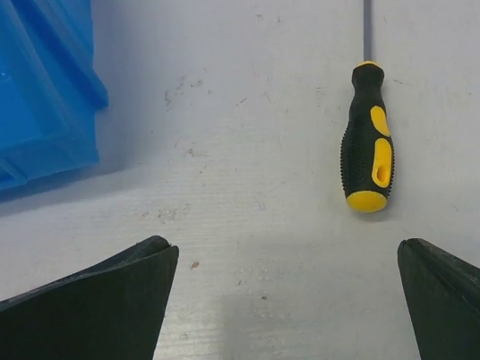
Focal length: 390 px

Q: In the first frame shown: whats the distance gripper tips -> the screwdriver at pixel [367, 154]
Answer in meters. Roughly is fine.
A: 0.08 m
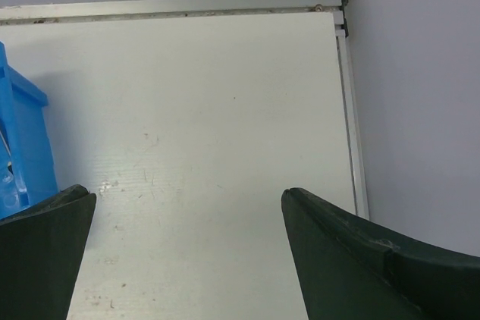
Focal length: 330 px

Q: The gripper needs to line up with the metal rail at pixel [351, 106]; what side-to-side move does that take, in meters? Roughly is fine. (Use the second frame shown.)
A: 0.23 m to the right
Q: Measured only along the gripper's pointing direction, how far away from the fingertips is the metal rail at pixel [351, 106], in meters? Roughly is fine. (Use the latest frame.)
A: 0.27 m
